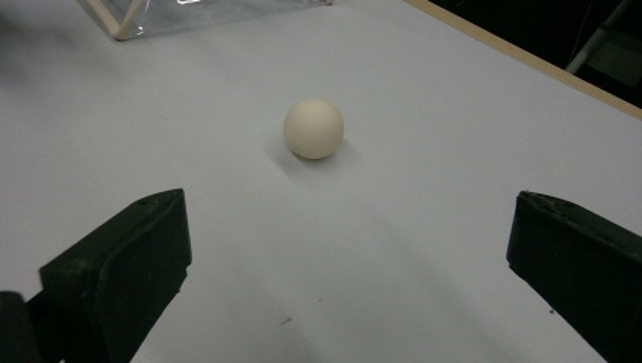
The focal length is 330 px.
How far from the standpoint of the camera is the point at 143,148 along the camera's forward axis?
21.1cm

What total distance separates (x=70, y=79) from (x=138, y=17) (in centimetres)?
11.0

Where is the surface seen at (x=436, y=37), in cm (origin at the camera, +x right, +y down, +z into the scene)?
(13.5, -16.8, 38.1)

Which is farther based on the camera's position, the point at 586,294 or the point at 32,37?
the point at 32,37

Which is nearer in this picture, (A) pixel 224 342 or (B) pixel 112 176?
(A) pixel 224 342

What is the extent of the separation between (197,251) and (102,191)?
7.0 cm

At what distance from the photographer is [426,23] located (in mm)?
403

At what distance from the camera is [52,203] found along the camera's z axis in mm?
177

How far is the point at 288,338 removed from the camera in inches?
5.90

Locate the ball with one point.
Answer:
[314,127]

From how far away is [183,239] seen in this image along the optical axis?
0.08 meters

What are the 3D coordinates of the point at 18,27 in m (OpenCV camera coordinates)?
(-0.257, -0.130, 0.279)

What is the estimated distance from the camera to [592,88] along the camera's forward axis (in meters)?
0.39

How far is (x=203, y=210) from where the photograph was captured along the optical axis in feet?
0.61

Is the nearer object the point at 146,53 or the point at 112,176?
the point at 112,176

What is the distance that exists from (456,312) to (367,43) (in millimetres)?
280

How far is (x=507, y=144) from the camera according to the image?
267 millimetres

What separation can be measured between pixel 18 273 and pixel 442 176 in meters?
0.24
